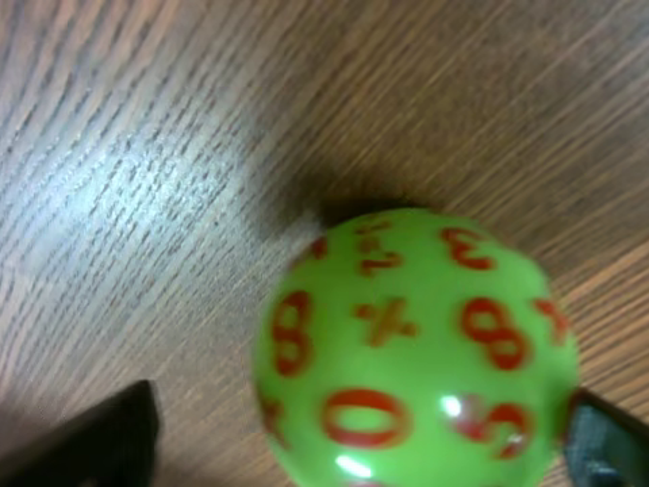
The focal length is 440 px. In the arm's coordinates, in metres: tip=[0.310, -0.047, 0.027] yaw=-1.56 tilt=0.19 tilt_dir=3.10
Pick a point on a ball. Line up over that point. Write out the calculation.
Ball: pixel (417, 349)
Where the gripper would land: (368, 281)
Offset right in the picture ≈ 0.008 m
Offset up in the picture ≈ 0.031 m (measured in the arm's xy plane; from this camera angle, the point appears below the landing spot)
Picture right, in the arm's axes = (cos(yaw), sin(yaw)) = (cos(-1.56), sin(-1.56)) = (0.011, -1.000)
Picture up, in the arm's axes = (-sin(yaw), cos(yaw)) = (1.000, 0.011)
Move = offset right × picture right + offset up × picture up = 0.008 × (0.011, -1.000) + 0.031 × (1.000, 0.011) = (0.031, -0.008) m
New position = tip + move = (0.310, -0.047) + (0.031, -0.008) = (0.341, -0.055) m
Distance to move = √(0.031² + (-0.008)²) = 0.032 m
Already lined up (within 0.02 m)? 0.032 ≥ 0.02, so no
